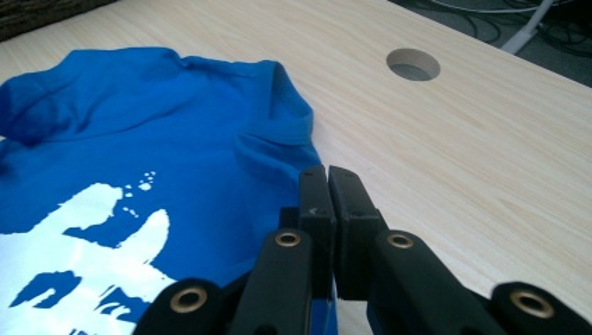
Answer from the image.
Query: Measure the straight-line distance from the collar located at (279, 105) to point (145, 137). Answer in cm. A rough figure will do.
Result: 10 cm
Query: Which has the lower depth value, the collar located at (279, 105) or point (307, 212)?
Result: point (307, 212)
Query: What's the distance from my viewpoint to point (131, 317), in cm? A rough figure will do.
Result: 15 cm
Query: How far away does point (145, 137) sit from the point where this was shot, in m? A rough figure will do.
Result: 0.22 m
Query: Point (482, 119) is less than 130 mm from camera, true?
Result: no
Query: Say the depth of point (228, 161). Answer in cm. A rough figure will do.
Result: 21 cm
